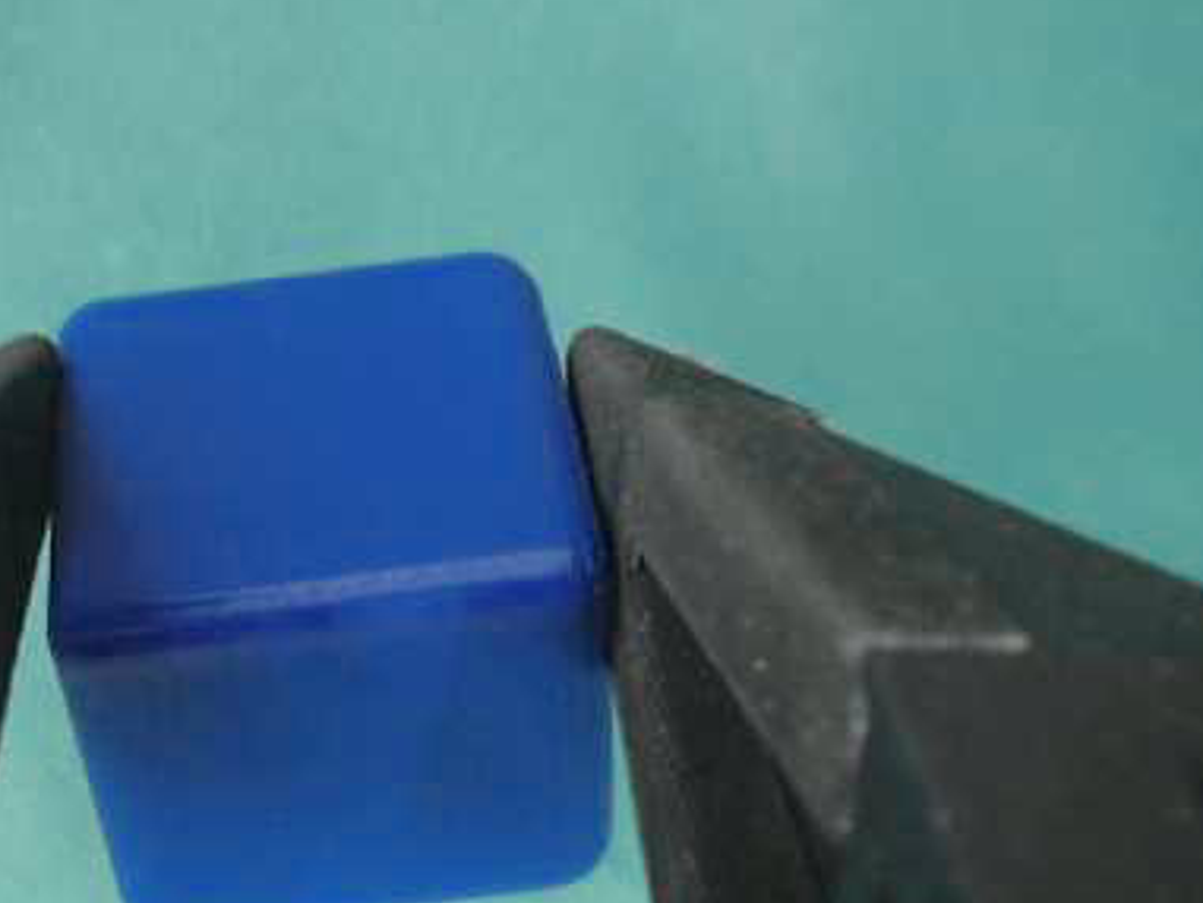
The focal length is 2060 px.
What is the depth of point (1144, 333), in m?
0.301
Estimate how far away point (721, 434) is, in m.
0.122
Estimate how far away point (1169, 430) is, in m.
0.297
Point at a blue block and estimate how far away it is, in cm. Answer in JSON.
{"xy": [329, 617], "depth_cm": 13.4}
